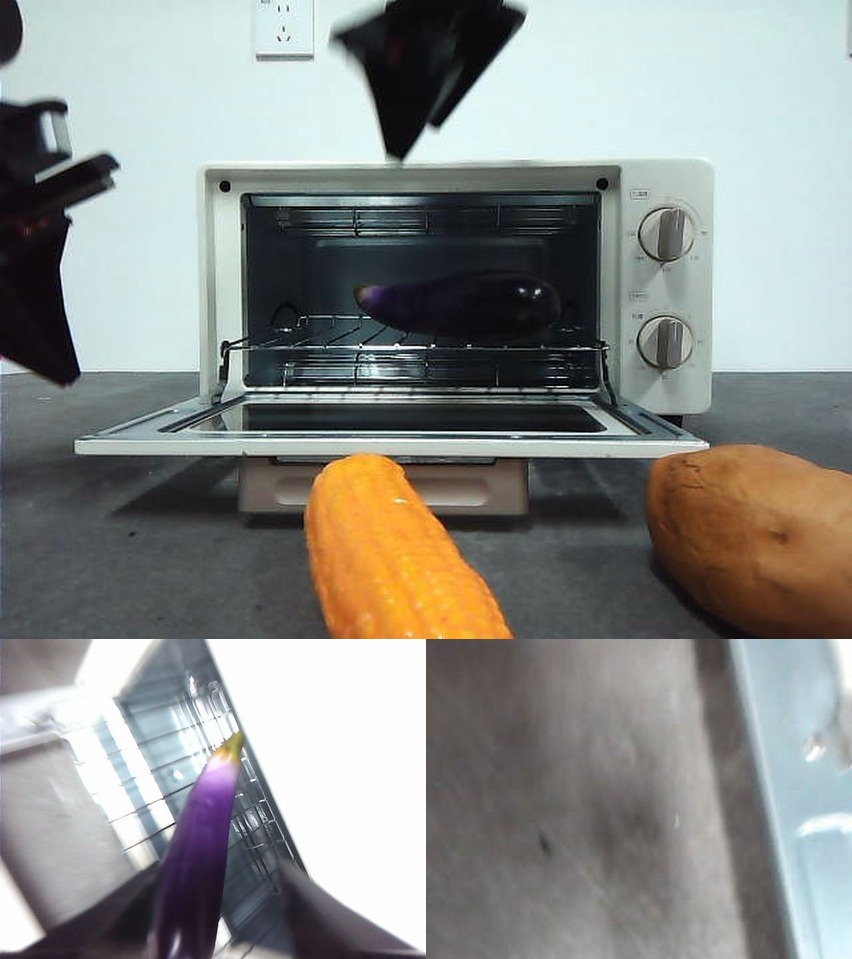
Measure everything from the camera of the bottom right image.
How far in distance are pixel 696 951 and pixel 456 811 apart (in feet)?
0.275

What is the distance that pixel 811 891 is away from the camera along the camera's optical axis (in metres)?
0.158

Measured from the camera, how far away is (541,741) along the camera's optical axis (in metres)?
0.200

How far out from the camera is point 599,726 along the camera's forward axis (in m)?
0.205

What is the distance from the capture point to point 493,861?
18.8 cm

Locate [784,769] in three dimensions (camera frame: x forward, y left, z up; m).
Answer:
(0.162, -0.038, 0.008)

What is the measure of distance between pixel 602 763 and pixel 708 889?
0.174 ft

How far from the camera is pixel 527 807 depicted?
194mm

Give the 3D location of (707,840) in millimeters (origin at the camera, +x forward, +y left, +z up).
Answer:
(203, -22, -13)

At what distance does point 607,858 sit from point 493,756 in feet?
0.150

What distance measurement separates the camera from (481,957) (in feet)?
0.593

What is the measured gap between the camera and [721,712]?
216 mm

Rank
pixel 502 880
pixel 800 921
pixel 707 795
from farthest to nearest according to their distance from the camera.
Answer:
1. pixel 707 795
2. pixel 502 880
3. pixel 800 921

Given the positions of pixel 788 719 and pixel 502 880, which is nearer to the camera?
pixel 788 719

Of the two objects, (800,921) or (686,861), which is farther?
(686,861)

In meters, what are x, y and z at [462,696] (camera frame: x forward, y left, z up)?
(0.198, 0.053, 0.031)

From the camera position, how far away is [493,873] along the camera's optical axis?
18.7 centimetres

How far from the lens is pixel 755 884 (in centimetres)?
20.3

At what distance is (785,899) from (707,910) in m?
0.045

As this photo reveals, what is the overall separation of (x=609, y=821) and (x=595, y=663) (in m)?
0.053

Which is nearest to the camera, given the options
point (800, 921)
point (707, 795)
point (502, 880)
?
point (800, 921)

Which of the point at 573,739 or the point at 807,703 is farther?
the point at 573,739

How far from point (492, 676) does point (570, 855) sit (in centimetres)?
6.0
